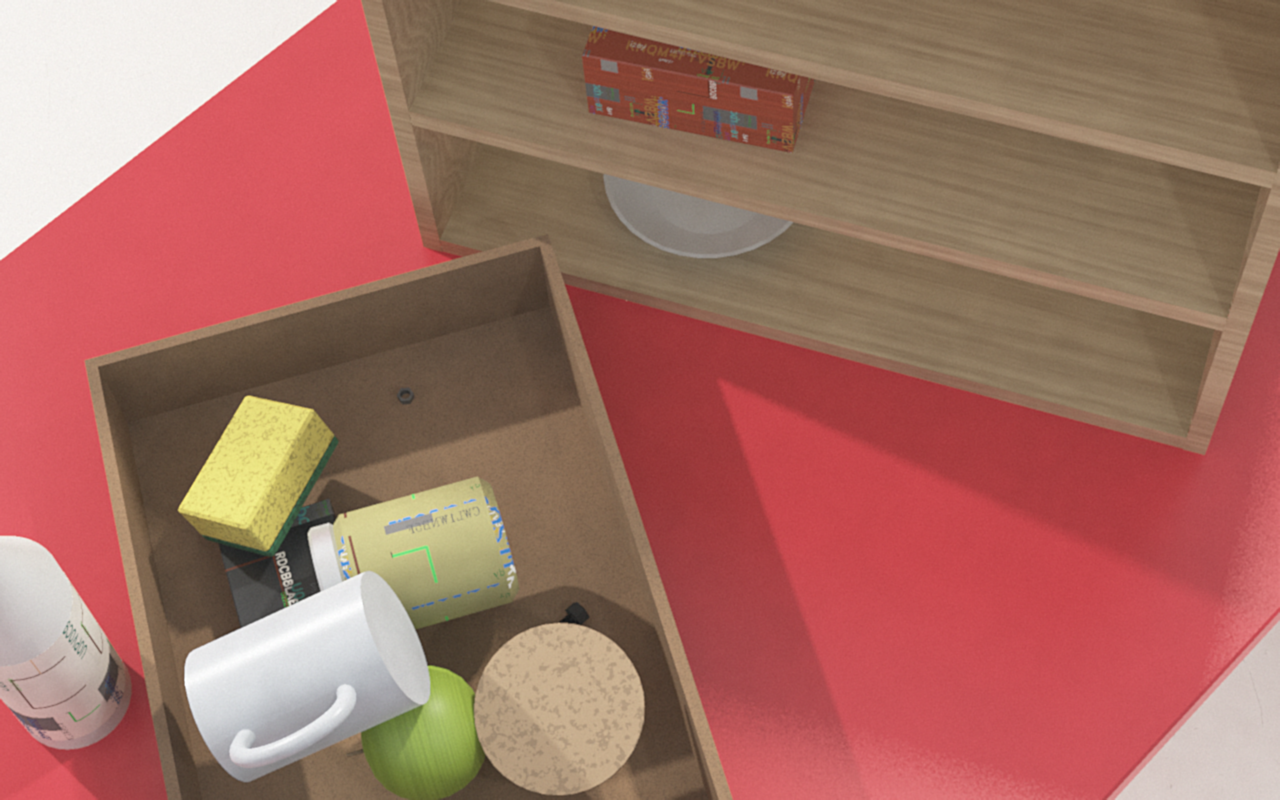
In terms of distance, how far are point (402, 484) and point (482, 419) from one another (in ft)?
0.221

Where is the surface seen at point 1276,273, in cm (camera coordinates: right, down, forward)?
(41.7, -8.3, 143.7)

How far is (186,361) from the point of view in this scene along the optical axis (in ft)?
4.544

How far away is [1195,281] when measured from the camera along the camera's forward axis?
1.255 meters

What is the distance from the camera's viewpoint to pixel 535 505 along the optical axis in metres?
1.379

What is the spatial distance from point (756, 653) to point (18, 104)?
1688 millimetres

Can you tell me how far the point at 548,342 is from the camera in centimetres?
143.7

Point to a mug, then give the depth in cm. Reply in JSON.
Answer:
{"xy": [306, 677], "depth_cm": 118.0}

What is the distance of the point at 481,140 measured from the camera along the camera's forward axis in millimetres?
1346

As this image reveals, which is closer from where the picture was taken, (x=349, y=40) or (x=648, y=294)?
(x=648, y=294)

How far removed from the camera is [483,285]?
1408 millimetres

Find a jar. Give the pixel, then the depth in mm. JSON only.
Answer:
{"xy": [424, 551], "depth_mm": 1259}

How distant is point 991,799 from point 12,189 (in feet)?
5.692

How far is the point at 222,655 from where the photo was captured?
1.202m

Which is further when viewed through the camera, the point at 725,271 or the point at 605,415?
the point at 725,271

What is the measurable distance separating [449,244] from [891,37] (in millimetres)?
405

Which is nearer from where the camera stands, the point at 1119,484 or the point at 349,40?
the point at 1119,484

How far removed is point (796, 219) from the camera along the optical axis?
130.3 cm

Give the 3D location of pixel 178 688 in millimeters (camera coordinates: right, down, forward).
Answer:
(-279, 174, 1323)
